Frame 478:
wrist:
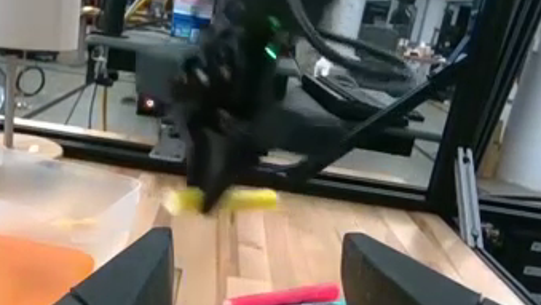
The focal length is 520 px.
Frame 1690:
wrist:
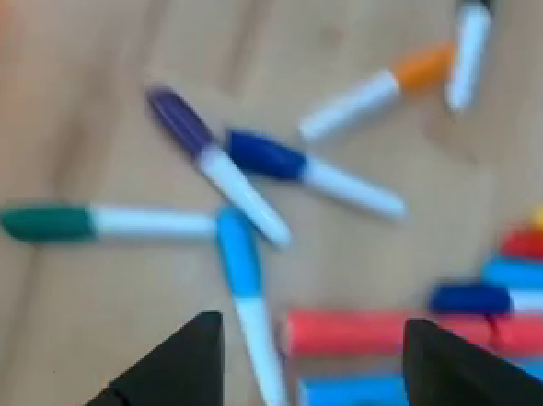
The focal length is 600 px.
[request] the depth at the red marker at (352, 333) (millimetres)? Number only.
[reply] 249
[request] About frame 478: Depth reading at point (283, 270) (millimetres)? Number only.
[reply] 501
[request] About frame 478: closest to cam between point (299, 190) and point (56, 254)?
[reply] point (56, 254)
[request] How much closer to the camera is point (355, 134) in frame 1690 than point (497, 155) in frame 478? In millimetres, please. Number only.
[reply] 3582
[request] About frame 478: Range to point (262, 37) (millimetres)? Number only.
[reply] 347
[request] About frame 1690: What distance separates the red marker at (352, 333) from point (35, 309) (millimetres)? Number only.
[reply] 131
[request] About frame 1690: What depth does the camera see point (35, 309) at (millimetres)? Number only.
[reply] 239
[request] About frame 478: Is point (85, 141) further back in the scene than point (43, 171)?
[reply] yes
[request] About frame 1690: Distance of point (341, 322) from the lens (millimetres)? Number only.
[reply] 250
